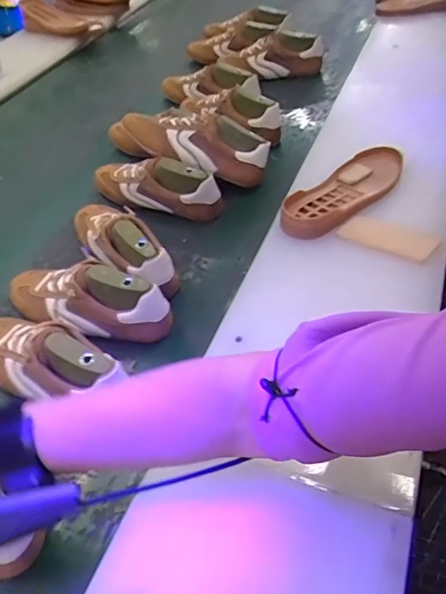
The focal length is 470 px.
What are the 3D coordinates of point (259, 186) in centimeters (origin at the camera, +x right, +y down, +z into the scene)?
(6.8, -20.7, 88.1)

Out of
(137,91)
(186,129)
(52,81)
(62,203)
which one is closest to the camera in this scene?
(186,129)

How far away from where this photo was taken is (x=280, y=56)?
3.914ft

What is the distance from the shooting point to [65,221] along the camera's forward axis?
0.90m

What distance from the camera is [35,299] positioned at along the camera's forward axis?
0.69 metres

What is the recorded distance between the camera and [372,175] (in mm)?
770

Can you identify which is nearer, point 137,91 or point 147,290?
point 147,290

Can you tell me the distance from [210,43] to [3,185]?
0.72m

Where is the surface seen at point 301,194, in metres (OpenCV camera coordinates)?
(0.120, -0.157, 0.724)

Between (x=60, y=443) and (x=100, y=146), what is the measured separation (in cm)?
83.5

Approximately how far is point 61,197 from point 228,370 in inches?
28.42

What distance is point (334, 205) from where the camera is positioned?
721mm

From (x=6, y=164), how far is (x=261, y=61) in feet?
2.22

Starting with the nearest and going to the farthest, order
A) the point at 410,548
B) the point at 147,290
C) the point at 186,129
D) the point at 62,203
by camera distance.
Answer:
the point at 410,548 < the point at 147,290 < the point at 186,129 < the point at 62,203

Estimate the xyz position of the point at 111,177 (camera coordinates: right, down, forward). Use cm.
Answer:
(-20.9, -22.5, 88.5)

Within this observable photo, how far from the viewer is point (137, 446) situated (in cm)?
35.1

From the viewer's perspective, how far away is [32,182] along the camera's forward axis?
1003 mm

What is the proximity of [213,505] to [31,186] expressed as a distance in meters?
0.81

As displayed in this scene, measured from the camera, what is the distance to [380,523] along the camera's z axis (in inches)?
16.05

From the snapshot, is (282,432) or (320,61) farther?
(320,61)

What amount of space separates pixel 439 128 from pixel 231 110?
592mm

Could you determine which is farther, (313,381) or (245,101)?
(245,101)

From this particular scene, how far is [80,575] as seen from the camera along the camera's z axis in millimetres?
450
